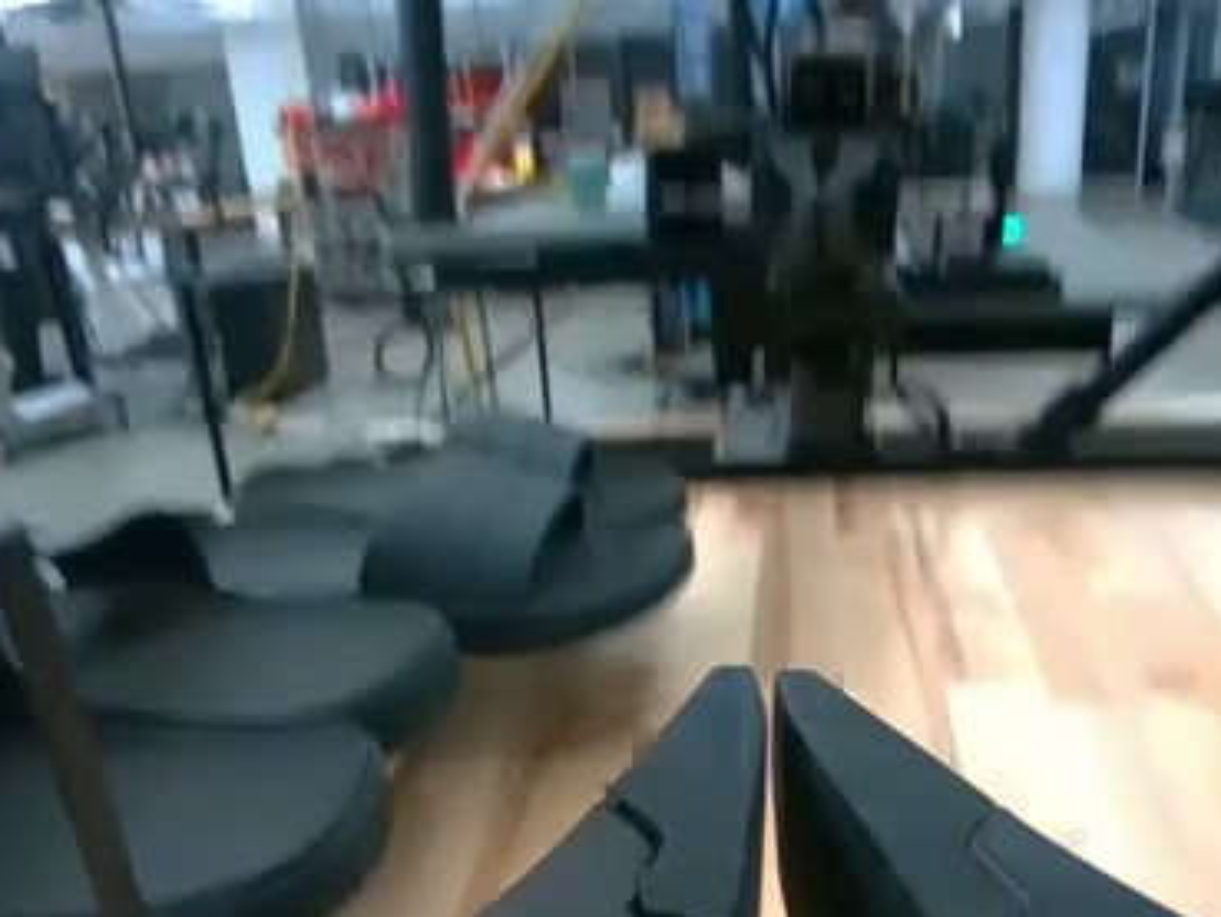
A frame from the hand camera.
> Exceeds 180 mm in width: the strap at (471,534)?
A) No B) Yes
A) No
> Depth to the strap at (471,534), please.
A) 258 mm B) 526 mm
B) 526 mm
